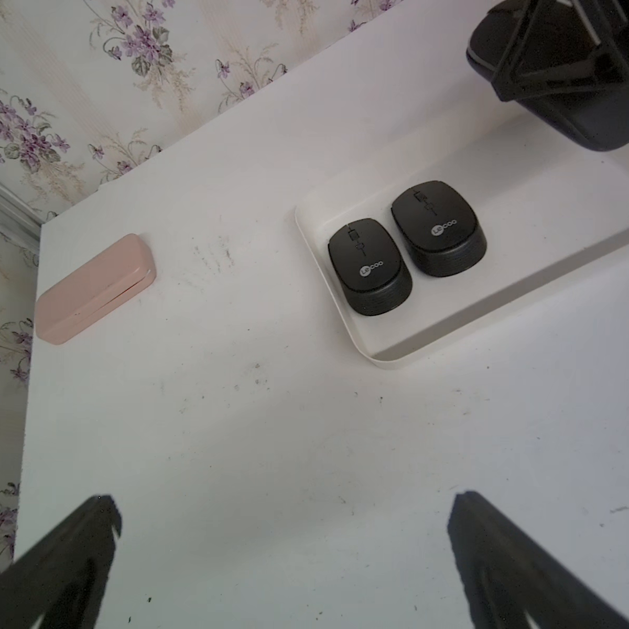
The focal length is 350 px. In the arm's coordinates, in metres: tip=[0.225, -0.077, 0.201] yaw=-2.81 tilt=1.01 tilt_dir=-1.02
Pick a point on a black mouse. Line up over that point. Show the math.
Black mouse: pixel (369, 265)
Going straight down, the gripper lands at: (375, 513)
Offset right in the picture: about 0.022 m
Offset up in the picture: about 0.178 m
Picture right, in the arm's axes = (cos(yaw), sin(yaw)) = (cos(-2.81), sin(-2.81)) = (-0.946, -0.326)
Picture up, in the arm's axes = (-sin(yaw), cos(yaw)) = (0.326, -0.946)
Move = offset right * picture right + offset up * picture up = 0.022 * (-0.946, -0.326) + 0.178 * (0.326, -0.946) = (0.037, -0.176) m
Target = tip + move = (0.225, -0.077) + (0.037, -0.176) = (0.262, -0.253) m
Distance to move = sqrt(0.037^2 + (-0.176)^2) = 0.180 m
Lined up before moving (within 0.02 m)? 0.180 >= 0.02, so no
